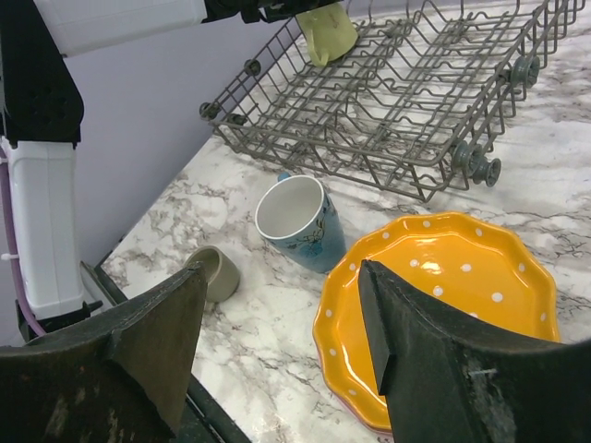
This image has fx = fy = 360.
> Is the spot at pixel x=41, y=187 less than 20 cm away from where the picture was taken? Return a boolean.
False
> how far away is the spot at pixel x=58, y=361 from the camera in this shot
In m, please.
0.060 m
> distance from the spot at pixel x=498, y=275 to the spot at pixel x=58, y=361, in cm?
31.2 cm
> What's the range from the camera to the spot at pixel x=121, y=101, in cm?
66.5 cm
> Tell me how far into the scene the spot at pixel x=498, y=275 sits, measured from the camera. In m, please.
0.295 m
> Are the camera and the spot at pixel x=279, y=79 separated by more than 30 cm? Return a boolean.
True
